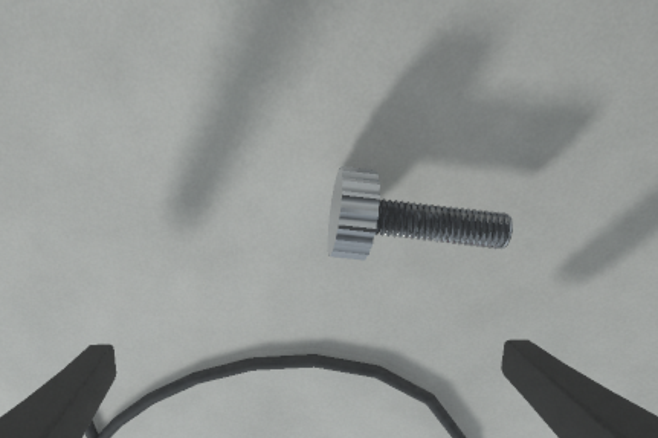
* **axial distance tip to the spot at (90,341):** 0.8 inches
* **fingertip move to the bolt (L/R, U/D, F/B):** 0.7 inches right, 1.5 inches up and 0.5 inches back
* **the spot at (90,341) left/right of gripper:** left
